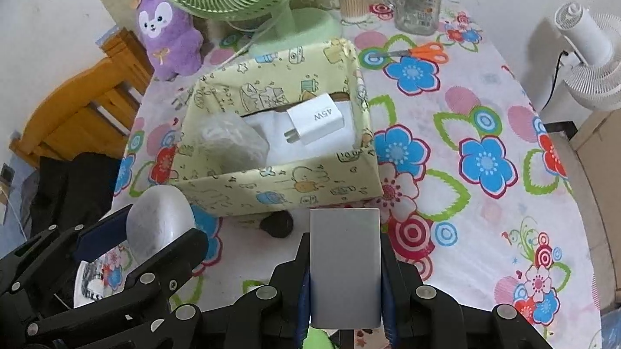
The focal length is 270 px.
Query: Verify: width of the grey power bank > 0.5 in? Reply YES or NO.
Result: YES
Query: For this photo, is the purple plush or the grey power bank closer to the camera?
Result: the grey power bank
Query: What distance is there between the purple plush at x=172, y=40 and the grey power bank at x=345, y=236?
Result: about 19.8 in
